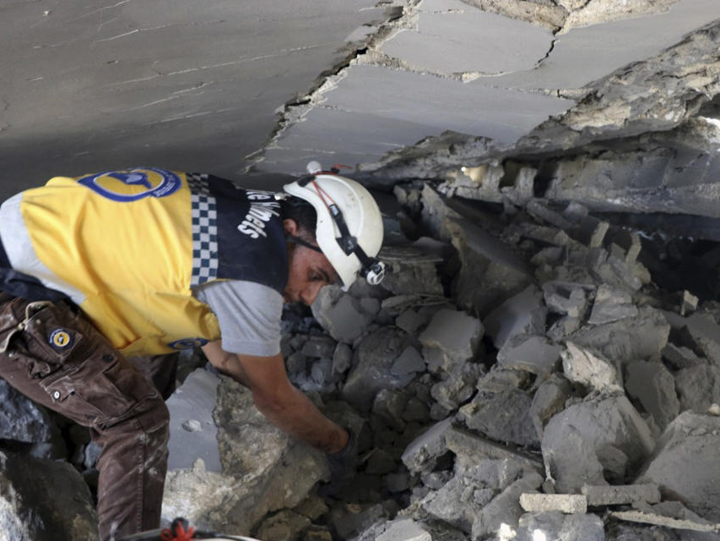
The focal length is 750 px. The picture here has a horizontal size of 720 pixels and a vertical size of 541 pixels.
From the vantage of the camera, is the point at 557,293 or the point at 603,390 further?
the point at 557,293

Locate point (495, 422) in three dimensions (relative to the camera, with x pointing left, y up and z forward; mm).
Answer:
(-590, -661, 3270)

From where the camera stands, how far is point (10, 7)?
2158mm

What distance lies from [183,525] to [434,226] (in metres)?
3.38

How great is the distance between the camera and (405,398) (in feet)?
12.3

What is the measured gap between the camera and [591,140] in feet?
14.0

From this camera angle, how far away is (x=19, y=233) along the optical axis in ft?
8.23

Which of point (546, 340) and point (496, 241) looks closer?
point (546, 340)

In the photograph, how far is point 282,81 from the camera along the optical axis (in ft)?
10.2

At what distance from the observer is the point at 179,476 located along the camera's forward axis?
118 inches

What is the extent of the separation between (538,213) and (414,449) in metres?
2.21

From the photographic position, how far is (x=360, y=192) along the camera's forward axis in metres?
2.84

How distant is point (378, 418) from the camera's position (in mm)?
3723

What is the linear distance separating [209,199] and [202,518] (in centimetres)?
130

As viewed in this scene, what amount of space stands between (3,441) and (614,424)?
2.54m

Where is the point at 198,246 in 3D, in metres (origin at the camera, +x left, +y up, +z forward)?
(0.55, 0.08, 2.55)

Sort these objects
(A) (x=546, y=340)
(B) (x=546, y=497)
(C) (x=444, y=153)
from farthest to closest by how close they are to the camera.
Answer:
(C) (x=444, y=153) > (A) (x=546, y=340) > (B) (x=546, y=497)

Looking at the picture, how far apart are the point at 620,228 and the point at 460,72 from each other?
7.28ft

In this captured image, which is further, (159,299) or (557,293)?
(557,293)

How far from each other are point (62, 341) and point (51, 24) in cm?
98

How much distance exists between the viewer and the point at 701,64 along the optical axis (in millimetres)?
3098

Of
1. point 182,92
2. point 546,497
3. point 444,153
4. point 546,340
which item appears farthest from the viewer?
point 444,153

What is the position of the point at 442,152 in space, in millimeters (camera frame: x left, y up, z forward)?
(-482, 687, 4367)
